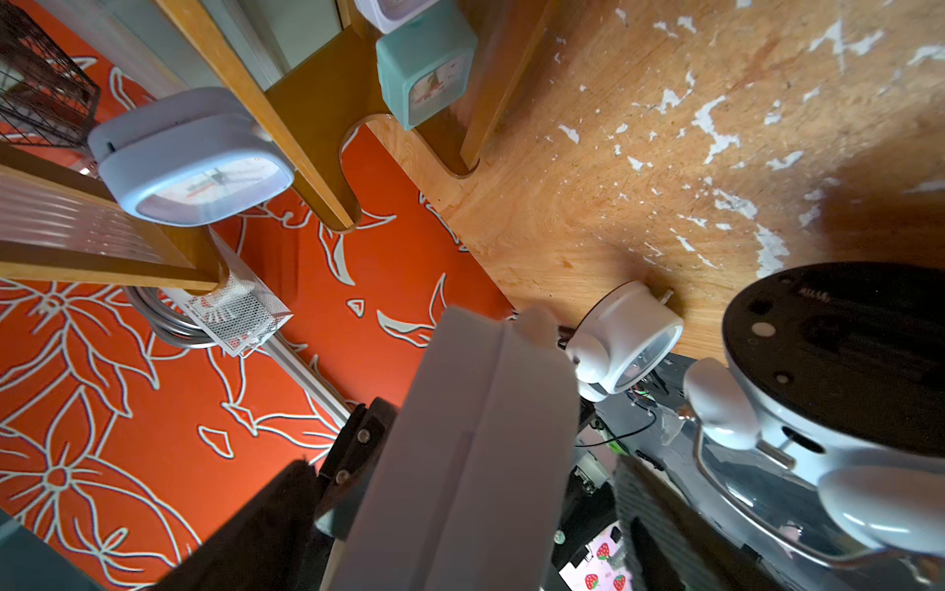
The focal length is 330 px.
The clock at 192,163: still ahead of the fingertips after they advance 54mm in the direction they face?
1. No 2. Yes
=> 2
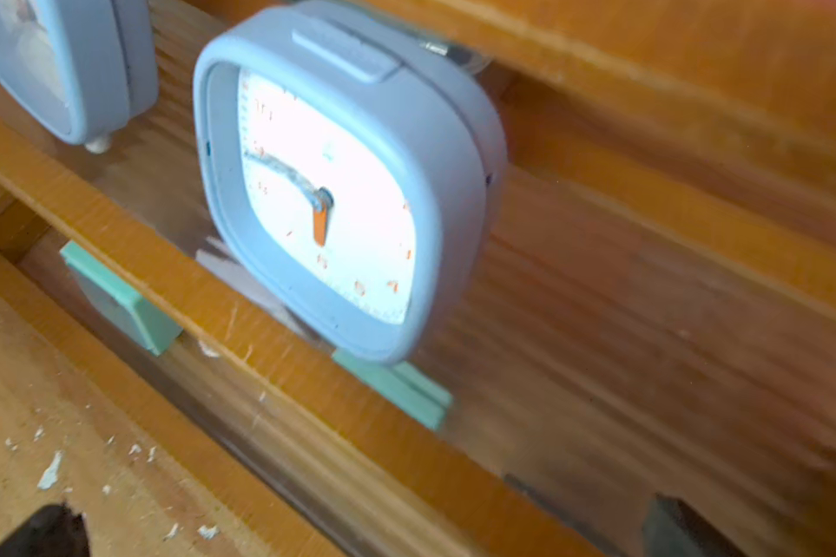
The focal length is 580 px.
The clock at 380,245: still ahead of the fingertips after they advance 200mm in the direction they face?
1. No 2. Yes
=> 1
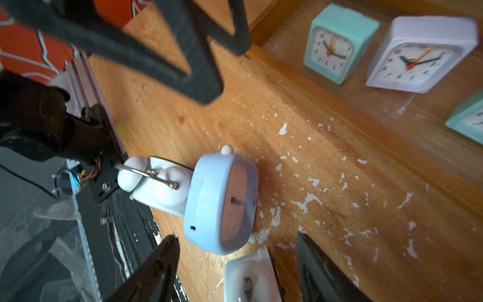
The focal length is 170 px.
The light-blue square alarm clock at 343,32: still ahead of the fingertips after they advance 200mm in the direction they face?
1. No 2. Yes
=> 1
